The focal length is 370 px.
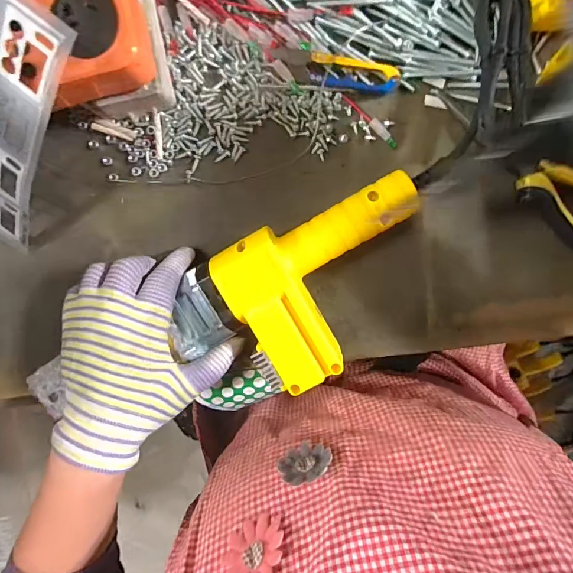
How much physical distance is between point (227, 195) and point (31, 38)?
0.149 metres

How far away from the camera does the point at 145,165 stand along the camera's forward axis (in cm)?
29.6

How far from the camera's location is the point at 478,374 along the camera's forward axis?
1.294 feet

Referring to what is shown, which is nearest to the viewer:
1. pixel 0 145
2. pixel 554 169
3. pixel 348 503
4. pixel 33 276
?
pixel 348 503

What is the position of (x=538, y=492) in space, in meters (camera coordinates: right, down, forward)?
(0.135, 0.110, 0.195)

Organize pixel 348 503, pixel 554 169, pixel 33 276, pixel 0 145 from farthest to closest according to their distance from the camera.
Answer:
pixel 33 276, pixel 554 169, pixel 0 145, pixel 348 503

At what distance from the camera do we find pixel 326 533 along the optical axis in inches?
7.54

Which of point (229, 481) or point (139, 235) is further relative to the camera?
point (139, 235)

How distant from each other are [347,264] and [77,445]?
23.7cm

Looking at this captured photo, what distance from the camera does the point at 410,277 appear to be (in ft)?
0.998

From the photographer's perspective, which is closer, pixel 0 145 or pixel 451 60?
pixel 0 145

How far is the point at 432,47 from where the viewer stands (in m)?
0.276

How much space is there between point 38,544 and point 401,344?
11.92 inches

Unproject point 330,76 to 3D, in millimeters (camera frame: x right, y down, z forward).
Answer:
(33, -160, 279)

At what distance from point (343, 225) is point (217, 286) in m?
0.097

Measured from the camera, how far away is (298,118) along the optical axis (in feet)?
0.945

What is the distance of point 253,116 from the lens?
28.8 cm

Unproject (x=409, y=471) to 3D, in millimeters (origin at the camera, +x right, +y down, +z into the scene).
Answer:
(74, 111, 218)

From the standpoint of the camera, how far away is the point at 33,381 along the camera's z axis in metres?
0.306

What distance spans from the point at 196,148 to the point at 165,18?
0.096 m

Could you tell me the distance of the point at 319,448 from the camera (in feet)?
0.799

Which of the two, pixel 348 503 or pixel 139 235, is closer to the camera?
pixel 348 503

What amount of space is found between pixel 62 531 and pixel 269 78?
14.24 inches
